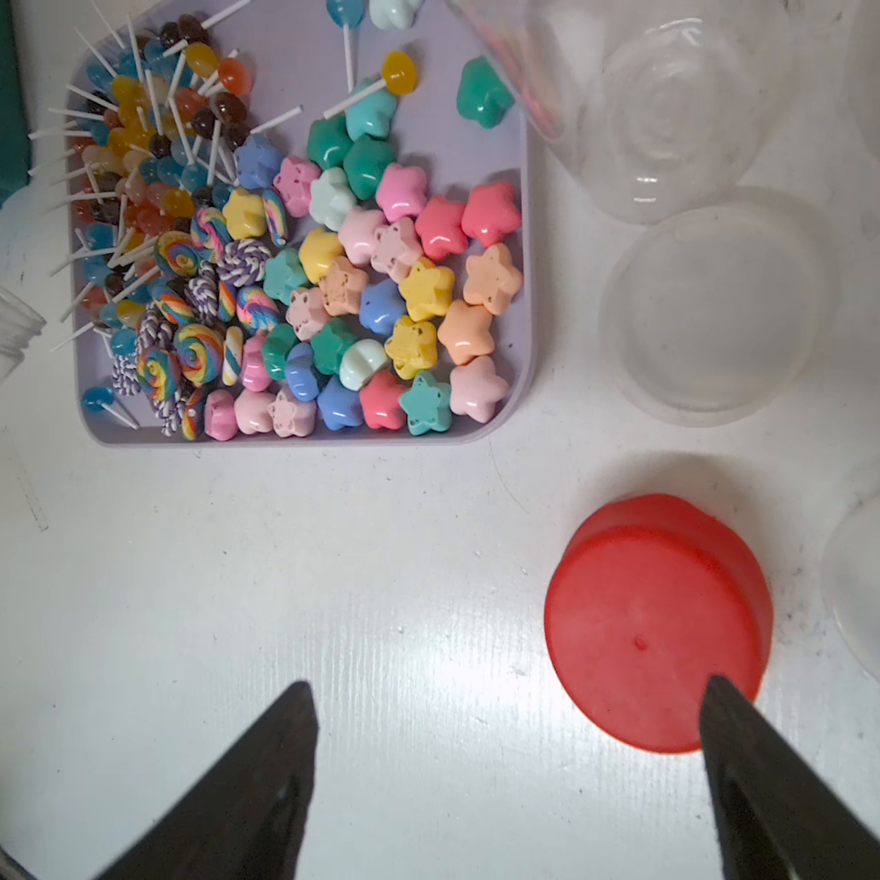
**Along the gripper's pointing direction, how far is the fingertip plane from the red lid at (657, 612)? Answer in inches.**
1.8

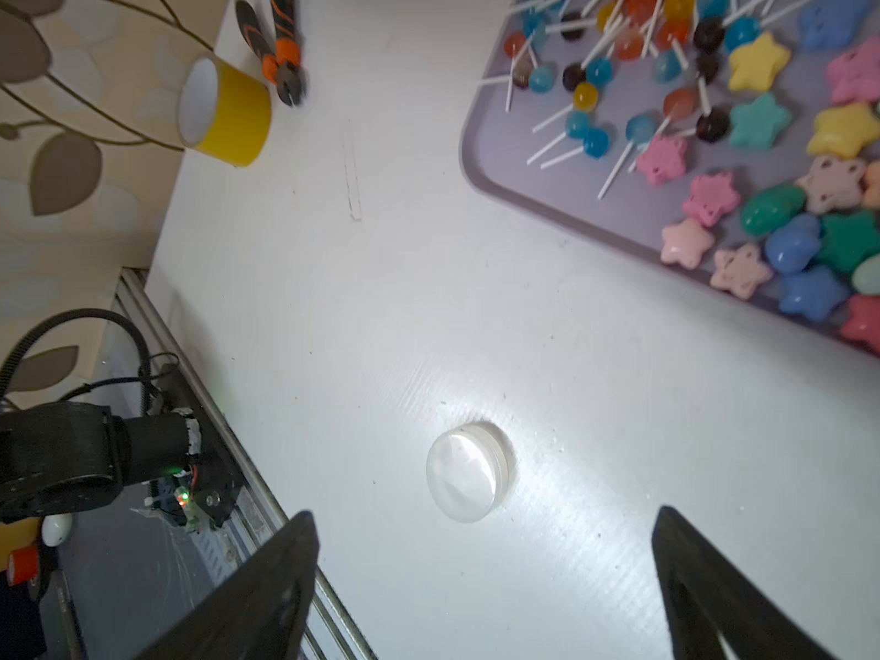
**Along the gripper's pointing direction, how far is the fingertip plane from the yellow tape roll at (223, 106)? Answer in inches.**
13.4

